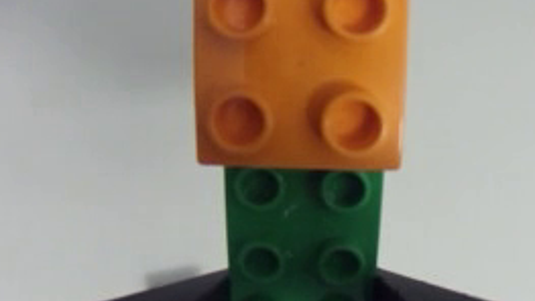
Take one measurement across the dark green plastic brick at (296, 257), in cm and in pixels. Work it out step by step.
Physical span ≈ 3.1 cm
Opposite edges: (229, 254), (375, 261)
Span in pixels = √((375 - 229)² + (261 - 254)²) = 146 px
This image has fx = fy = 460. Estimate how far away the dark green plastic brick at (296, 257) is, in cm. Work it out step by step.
Depth = focal length · physical span / span in pixels = 460 · 3.1 / 146 = 9.8 cm
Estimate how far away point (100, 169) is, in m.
0.248
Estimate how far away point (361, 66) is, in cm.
7.0
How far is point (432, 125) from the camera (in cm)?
30.2
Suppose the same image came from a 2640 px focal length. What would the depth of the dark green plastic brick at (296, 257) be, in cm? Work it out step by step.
Depth = focal length · physical span / span in pixels = 2640 · 3.1 / 146 = 56.1 cm
